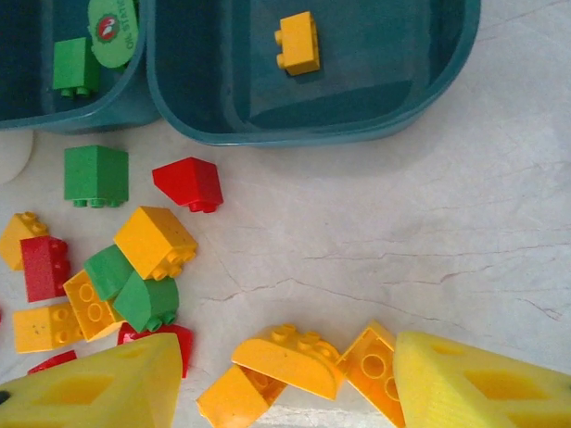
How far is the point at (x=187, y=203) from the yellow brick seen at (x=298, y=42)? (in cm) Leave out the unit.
12.1
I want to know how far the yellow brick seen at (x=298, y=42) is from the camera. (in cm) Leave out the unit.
22.2
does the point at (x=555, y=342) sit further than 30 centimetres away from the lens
no
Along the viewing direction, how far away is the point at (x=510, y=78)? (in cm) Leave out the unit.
20.0
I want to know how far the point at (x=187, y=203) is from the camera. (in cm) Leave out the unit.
22.8
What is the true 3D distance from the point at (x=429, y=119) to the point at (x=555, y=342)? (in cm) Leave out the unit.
13.6
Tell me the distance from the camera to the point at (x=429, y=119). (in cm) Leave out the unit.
21.3
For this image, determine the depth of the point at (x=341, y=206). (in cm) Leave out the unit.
22.8
